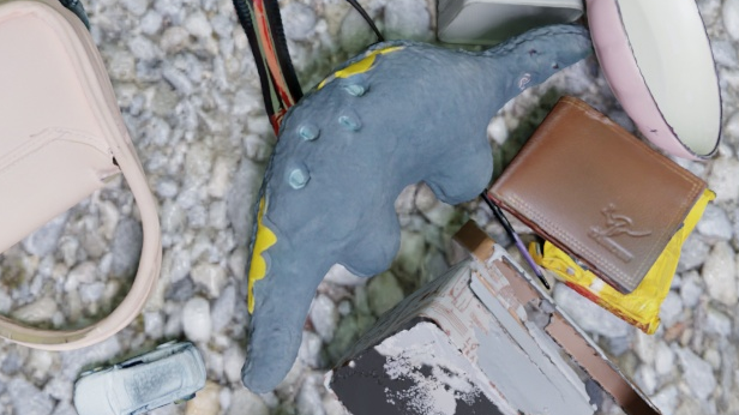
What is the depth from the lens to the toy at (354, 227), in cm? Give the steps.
Opposite edges: (242, 374), (591, 43)
Real size parallel to the image plane ≈ 33.4 cm
Size in the image = √((591 − 242)² + (374 − 43)²) = 481 px
Focal length ≈ 1100 px
Distance from the camera = focal length × real size ÷ size in the image = 1100 × 33.4 ÷ 481 = 76.4 cm
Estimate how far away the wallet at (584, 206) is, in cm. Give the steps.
Opposite edges: (525, 143), (668, 243)
Real size parallel to the image plane ≈ 12.5 cm
Size in the image = √((668 − 525)² + (243 − 143)²) = 174 px
Distance from the camera = focal length × real size ÷ size in the image = 1100 × 12.5 ÷ 174 = 79.0 cm
